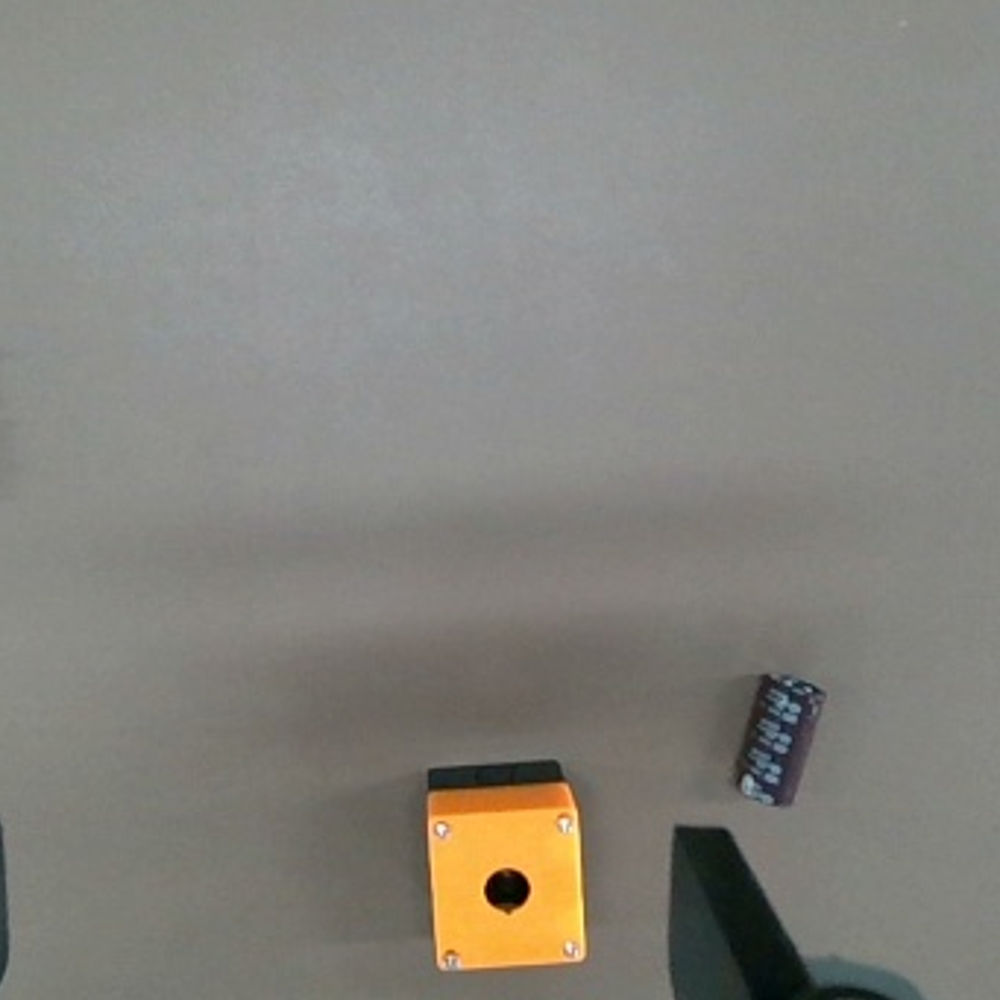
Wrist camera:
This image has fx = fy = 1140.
Q1. Robot, how far forward along the tool axis is the orange box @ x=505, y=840 from your fingertips? Answer in cm. Return JSON.
A1. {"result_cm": 36.0}

Q2. Is the orange box leftward or rightward of the gripper? Return JSON.
A2. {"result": "right"}

